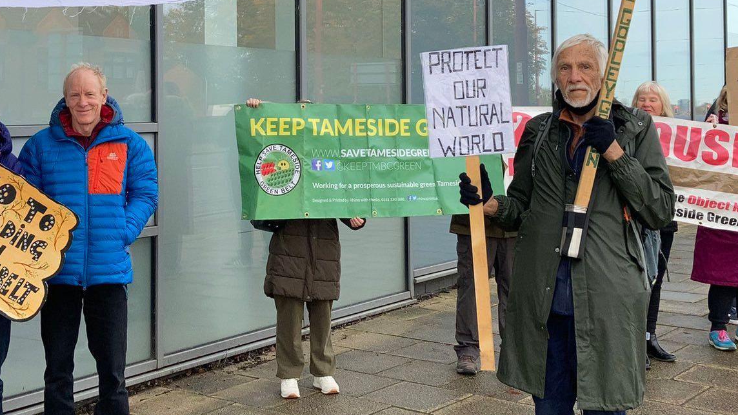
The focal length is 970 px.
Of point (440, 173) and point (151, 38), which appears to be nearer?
point (151, 38)

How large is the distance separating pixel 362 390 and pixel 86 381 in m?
1.73

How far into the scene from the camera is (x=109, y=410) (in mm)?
4726

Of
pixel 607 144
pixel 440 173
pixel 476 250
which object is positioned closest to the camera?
pixel 607 144

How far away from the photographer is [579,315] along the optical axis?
369 centimetres

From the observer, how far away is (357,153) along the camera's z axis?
22.3 ft

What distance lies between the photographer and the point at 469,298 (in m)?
6.74

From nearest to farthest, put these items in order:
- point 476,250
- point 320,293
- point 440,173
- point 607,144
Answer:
point 607,144, point 476,250, point 320,293, point 440,173

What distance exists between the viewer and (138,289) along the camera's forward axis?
617 cm

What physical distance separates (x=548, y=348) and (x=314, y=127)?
3152 mm

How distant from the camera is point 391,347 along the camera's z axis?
742 centimetres

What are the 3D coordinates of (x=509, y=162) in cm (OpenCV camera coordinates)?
(105, -34, 745)

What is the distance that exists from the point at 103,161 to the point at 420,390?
2.72 m

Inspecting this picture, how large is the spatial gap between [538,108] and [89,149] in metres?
4.24

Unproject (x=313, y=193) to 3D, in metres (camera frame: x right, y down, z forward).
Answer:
(-0.36, -0.09, 6.30)

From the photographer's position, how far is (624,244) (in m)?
3.74

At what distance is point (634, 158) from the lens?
370cm

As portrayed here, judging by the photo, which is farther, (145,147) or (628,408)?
(145,147)

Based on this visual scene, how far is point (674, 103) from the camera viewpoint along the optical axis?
48.9 ft

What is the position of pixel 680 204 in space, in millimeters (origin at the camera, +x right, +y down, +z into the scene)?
(2205, -30, 7189)

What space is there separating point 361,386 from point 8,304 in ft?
8.89

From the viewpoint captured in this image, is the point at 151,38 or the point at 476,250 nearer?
the point at 476,250

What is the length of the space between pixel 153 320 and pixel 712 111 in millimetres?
4545
